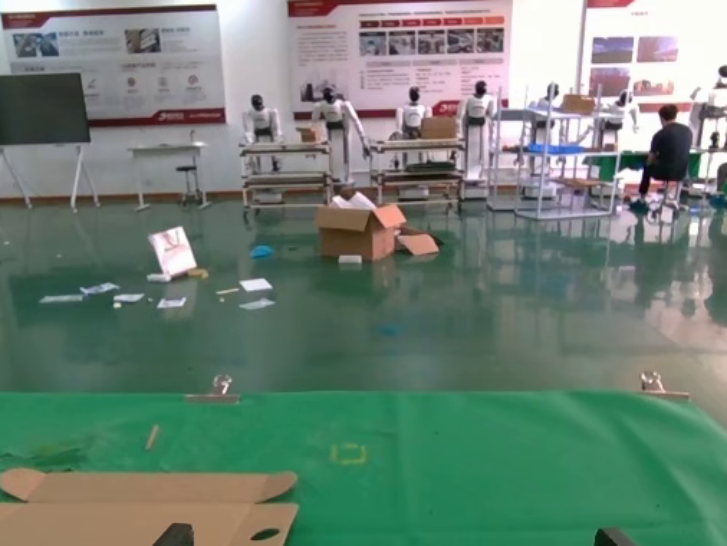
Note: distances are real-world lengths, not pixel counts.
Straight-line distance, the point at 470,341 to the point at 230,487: 280 centimeters.
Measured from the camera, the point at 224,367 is 291 centimeters away.
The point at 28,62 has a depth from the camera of 672 centimeters.
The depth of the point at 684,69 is 652 centimeters.
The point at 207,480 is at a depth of 58 centimeters.
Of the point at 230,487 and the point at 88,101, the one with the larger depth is the point at 88,101.
